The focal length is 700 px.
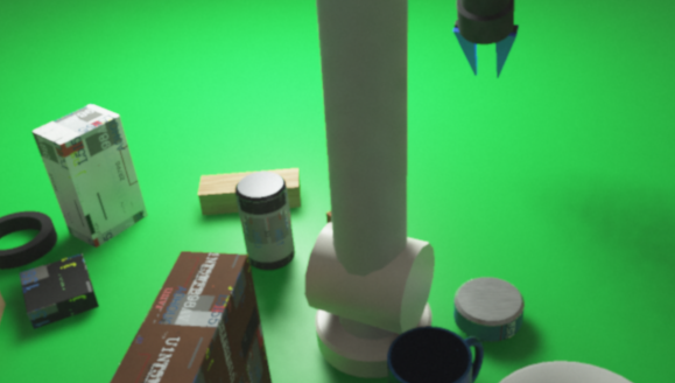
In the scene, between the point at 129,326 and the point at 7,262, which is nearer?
the point at 129,326

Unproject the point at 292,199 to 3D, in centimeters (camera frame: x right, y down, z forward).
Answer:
(-6.8, 1.2, 107.3)

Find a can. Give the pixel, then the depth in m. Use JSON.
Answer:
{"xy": [266, 220], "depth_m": 0.911}

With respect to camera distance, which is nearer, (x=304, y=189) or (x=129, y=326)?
(x=129, y=326)

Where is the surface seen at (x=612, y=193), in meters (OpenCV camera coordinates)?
(0.425, 0.002, 1.056)

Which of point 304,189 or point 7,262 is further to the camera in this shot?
point 304,189

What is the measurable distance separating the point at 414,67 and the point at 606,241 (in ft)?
2.121

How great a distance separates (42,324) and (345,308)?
40.2 centimetres

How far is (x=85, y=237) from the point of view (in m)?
1.036

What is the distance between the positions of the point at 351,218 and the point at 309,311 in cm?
22.6

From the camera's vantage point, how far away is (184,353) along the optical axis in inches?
22.00

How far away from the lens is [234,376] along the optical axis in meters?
0.630

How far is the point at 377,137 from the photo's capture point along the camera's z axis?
65.4 cm

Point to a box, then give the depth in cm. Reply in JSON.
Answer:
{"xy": [195, 382], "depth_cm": 53.6}

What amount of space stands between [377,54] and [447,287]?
399 mm

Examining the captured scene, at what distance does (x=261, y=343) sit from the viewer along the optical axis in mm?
712

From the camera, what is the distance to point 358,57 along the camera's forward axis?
2.010 feet

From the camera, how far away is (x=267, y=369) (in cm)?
73.7

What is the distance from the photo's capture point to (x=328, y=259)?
0.761 metres
